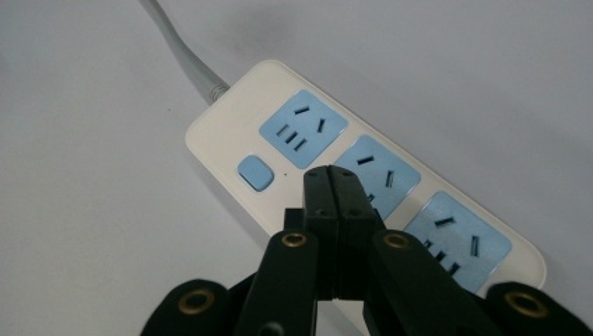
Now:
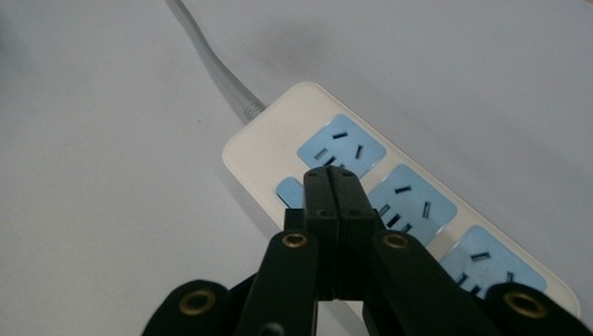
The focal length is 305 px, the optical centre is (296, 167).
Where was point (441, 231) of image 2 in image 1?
[404, 199]
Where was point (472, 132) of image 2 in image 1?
[441, 101]
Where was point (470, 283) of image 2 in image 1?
[435, 250]
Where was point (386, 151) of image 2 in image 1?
[349, 123]
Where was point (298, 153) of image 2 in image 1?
[260, 130]
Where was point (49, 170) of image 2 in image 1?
[21, 167]
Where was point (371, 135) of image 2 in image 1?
[333, 108]
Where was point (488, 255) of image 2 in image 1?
[453, 220]
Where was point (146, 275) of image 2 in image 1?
[118, 265]
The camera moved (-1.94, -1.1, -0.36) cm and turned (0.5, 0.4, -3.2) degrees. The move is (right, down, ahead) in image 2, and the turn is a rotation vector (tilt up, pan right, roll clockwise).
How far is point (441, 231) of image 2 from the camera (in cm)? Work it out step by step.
Match in image 1: (404, 199)
Lens distortion: small
With the camera's turn undone = (404, 199) rotated by (-0.5, -0.4, 3.2) degrees = (400, 208)
Shift in x = 400 - 441 = -41 px
Pixels from centre = 400 - 296 = 104 px
Depth = (focal length * move right - pixels from centre * move ahead) / shift = (305 * (-1.94) - 104 * (-0.36)) / (-41) = (-591.7 - (-37.44)) / (-41) = -554.26 / (-41) = 13.5 cm
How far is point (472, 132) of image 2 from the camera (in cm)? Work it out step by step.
Match in image 1: (441, 101)
Lens distortion: small
With the camera's turn undone = (441, 101) rotated by (-0.5, -0.4, 3.2) degrees = (442, 112)
Shift in x = 442 - 472 = -30 px
Pixels from centre = 442 - 296 = 146 px
Depth = (focal length * move right - pixels from centre * move ahead) / shift = (305 * (-1.94) - 146 * (-0.36)) / (-30) = (-591.7 - (-52.56)) / (-30) = -539.14 / (-30) = 18.0 cm
